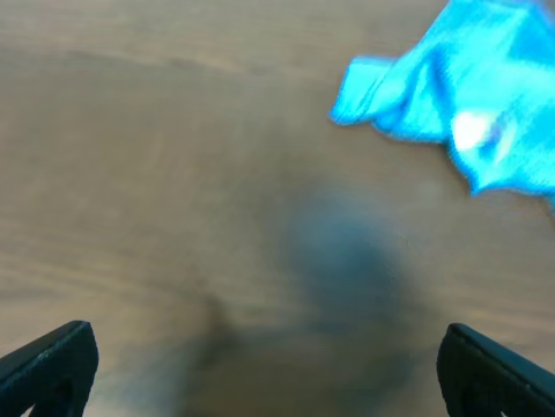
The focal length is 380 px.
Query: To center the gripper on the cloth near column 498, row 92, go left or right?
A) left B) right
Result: B) right
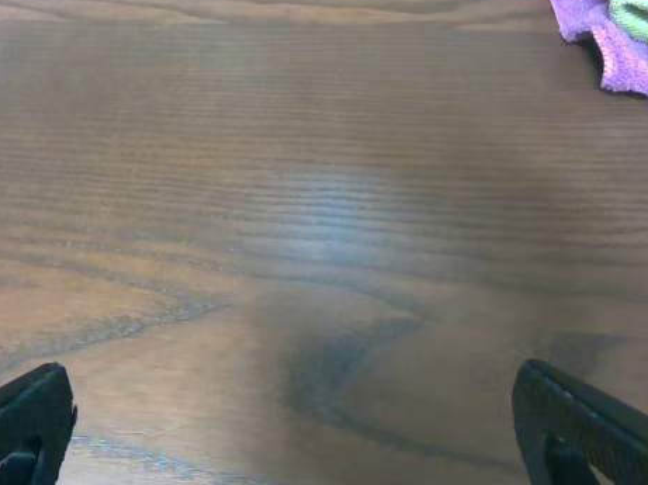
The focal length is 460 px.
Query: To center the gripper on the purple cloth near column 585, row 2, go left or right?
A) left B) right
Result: B) right
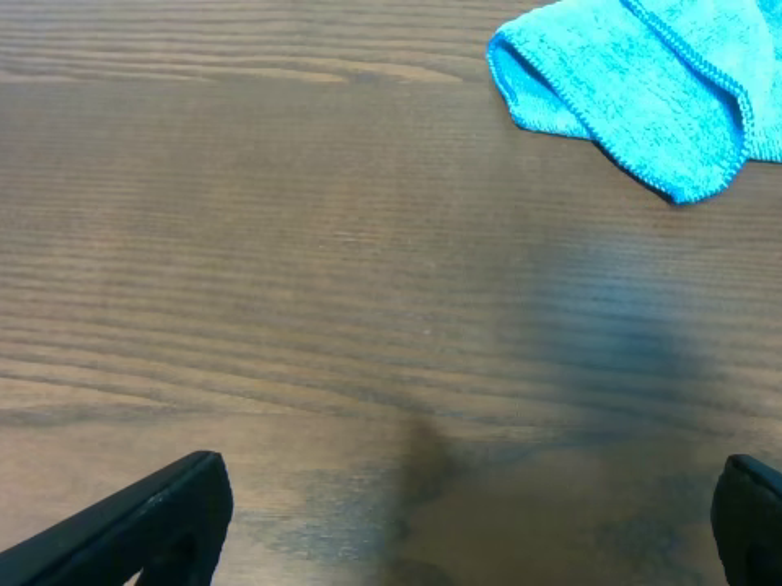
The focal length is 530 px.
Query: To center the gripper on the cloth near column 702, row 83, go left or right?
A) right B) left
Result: A) right
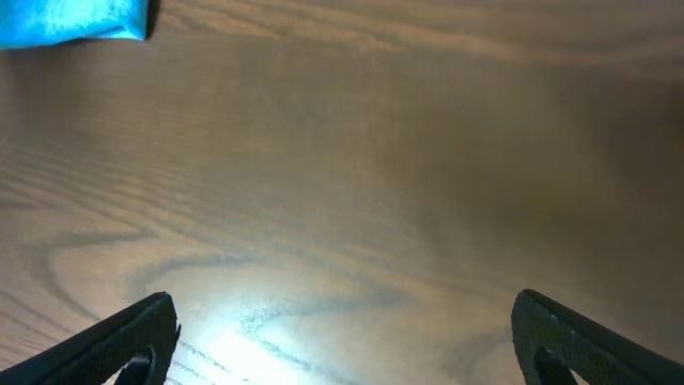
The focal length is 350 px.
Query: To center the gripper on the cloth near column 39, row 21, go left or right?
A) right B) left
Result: B) left
